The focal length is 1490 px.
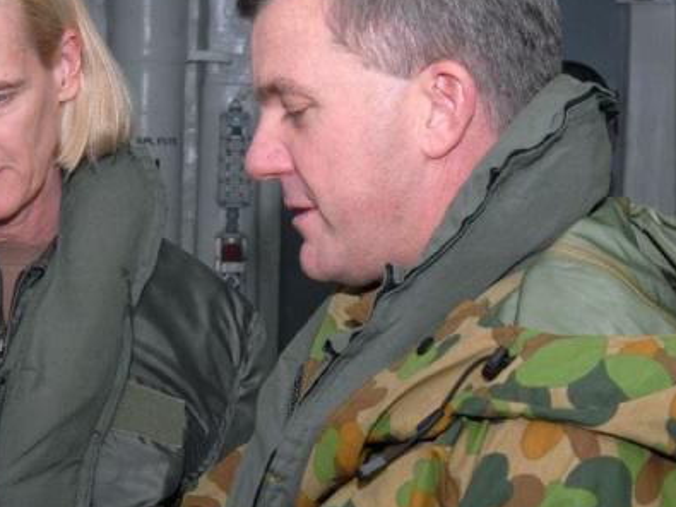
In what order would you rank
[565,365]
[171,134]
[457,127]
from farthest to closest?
1. [171,134]
2. [457,127]
3. [565,365]

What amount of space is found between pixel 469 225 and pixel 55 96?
102 cm

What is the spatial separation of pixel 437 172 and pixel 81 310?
832mm

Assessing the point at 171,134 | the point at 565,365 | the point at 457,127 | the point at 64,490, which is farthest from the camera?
the point at 171,134

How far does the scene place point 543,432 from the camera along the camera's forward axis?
1197 millimetres

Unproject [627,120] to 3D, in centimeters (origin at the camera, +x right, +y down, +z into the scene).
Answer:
(109, -50, 585)

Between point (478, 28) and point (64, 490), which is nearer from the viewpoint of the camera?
point (478, 28)

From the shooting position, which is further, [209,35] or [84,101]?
[209,35]

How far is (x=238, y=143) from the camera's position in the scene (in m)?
5.49

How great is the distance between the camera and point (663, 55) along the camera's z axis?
5.86m

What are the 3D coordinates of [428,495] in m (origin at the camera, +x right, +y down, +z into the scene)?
(0.08, 0.21, 1.27)

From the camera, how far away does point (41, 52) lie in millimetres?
2192

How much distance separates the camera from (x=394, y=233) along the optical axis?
154cm

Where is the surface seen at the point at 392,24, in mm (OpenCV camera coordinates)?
(52, -223, 1483)

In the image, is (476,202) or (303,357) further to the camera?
(303,357)

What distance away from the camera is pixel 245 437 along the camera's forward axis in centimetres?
230

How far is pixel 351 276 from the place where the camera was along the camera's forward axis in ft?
5.18

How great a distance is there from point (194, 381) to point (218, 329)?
10cm

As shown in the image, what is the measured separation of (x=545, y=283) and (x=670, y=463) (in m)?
0.21

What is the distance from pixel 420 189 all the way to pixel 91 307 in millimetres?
818

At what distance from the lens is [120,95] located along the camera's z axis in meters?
2.34

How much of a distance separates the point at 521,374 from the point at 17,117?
116 centimetres

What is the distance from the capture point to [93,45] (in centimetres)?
232
